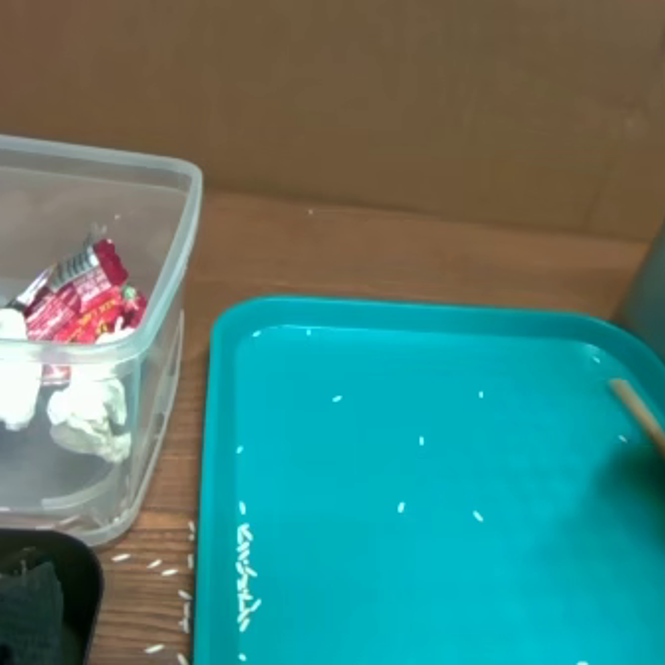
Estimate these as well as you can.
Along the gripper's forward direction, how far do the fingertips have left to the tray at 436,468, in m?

0.211

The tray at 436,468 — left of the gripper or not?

Nope

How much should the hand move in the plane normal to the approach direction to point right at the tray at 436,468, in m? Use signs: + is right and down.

(0.035, 0.130)

